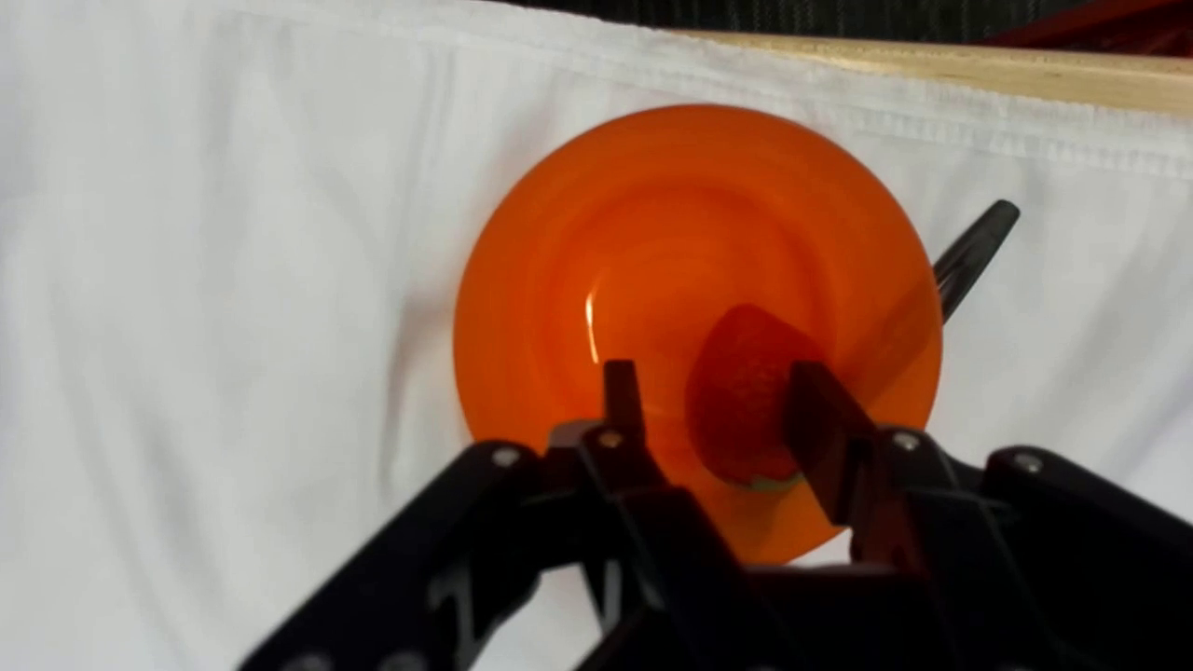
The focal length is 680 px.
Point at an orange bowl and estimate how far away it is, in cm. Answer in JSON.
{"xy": [672, 234], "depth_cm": 18.2}
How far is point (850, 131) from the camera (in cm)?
20.1
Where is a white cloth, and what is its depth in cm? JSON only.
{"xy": [261, 279], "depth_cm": 22.0}
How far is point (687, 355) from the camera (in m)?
0.188
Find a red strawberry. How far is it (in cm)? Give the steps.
Pixel: (741, 391)
Edge pixels: (731, 483), (765, 310)
Size in pixels = √((765 − 731)² + (483 − 310)²) = 176 px
Actual size ≈ 4.6 cm
Distance from the camera = focal length × actual size / size in pixels = 680 × 4.6 / 176 = 17.8 cm
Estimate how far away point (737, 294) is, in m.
0.185
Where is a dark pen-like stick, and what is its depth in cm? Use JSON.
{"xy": [973, 246], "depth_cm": 20.2}
